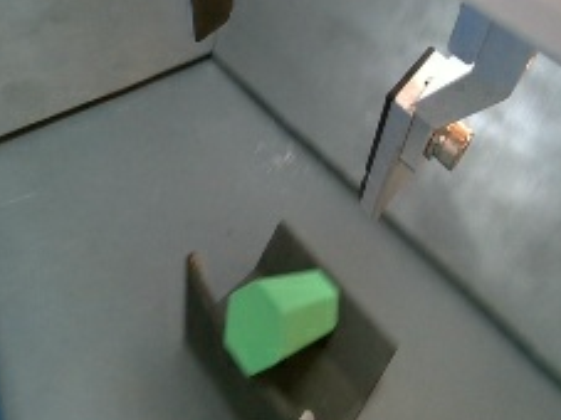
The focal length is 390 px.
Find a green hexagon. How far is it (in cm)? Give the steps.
Position in the image: (268, 319)
Edges: (260, 279), (300, 350)
Size in the image = √((300 − 260)² + (350 − 279)²) = 81 px
True size ≈ 4.6 cm
Distance = focal length × true size / size in the image = 390 × 4.6 / 81 = 22.1 cm
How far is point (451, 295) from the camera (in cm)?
36.8
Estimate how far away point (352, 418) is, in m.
0.276
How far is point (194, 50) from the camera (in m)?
0.529
